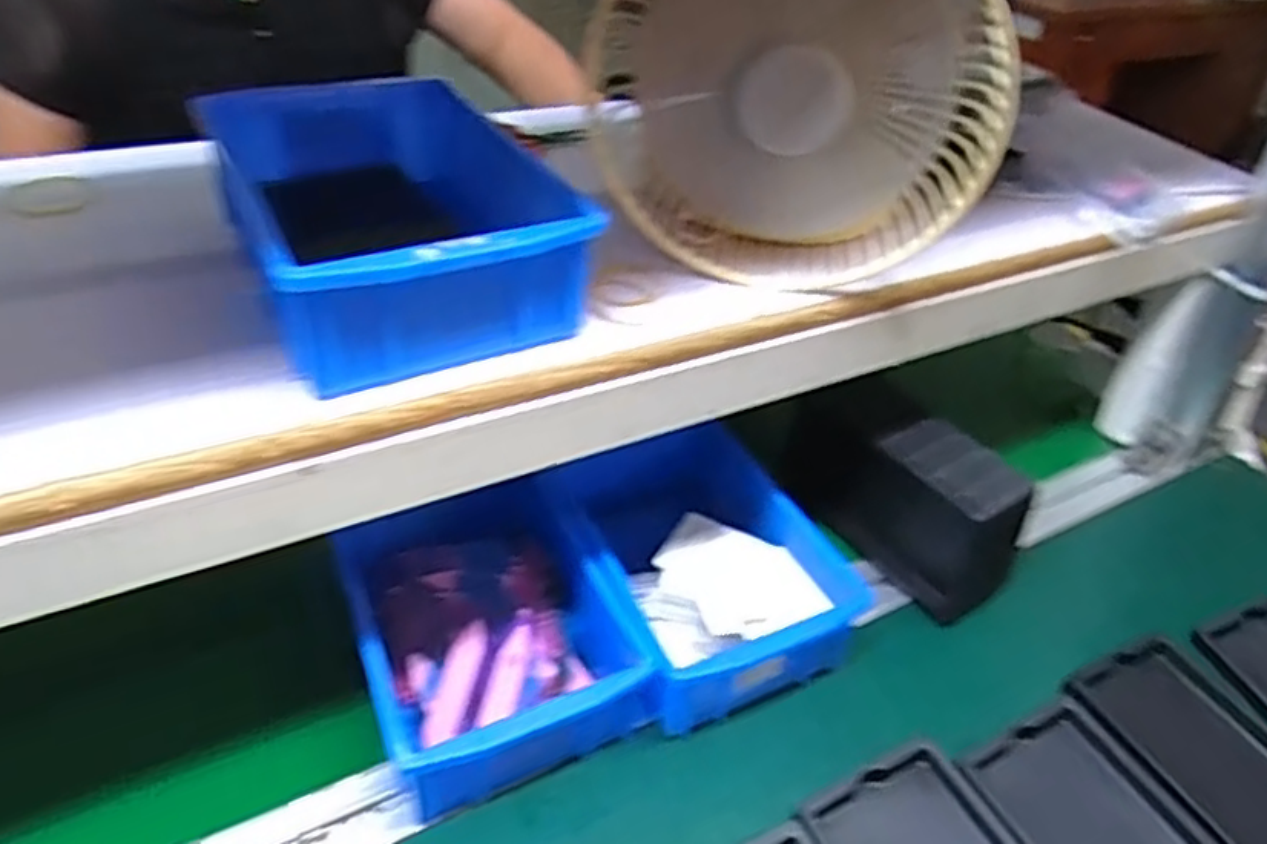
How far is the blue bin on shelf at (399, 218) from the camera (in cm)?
43.3
